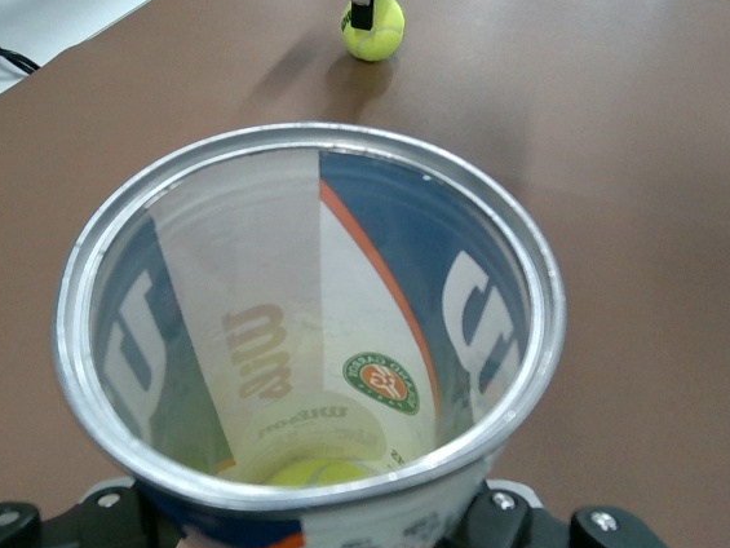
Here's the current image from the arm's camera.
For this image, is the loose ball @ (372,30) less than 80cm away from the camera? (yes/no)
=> yes
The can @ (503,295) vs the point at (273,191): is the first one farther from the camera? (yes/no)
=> no
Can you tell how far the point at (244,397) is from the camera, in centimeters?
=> Its depth is about 18cm.
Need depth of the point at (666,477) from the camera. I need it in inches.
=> 11in, roughly.
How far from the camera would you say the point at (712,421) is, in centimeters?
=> Roughly 29cm.
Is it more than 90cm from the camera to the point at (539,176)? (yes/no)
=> no
